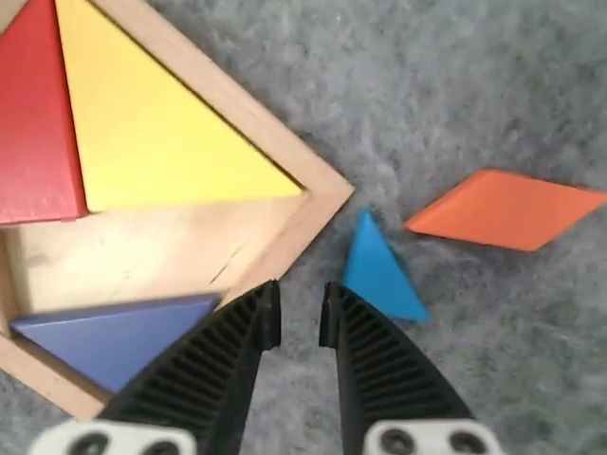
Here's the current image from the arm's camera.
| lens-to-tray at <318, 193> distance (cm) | 14.2 |
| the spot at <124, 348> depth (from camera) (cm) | 14.3 |
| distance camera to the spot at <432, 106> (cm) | 15.0 |
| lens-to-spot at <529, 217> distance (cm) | 15.1 |
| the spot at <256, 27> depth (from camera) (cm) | 14.1 |
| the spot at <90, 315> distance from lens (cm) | 14.2 |
